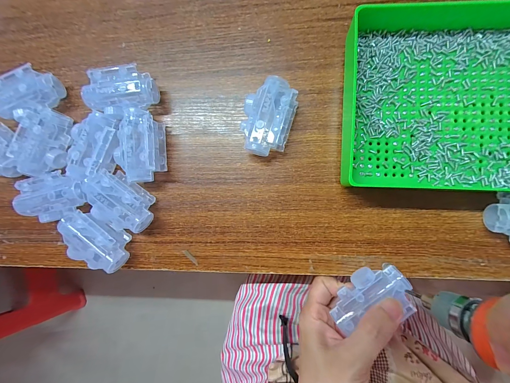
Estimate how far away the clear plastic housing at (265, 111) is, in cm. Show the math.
Edges: (279, 77), (255, 154)
Real size ≈ 7.7 cm
Apparent size = √((279 − 255)² + (154 − 77)²) = 81 px
Focal length ≈ 230 px
Distance = focal length × real size / apparent size = 230 × 7.7 / 81 = 21.9 cm
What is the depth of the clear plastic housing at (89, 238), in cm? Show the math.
Edges: (57, 223), (128, 259)
Real size ≈ 7.9 cm
Apparent size = √((128 − 57)² + (259 − 223)²) = 80 px
Distance = focal length × real size / apparent size = 230 × 7.9 / 80 = 22.7 cm
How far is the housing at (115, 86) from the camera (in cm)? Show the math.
Edges: (80, 93), (158, 88)
Real size ≈ 7.8 cm
Apparent size = √((158 − 80)² + (93 − 88)²) = 78 px
Distance = focal length × real size / apparent size = 230 × 7.8 / 78 = 23.0 cm
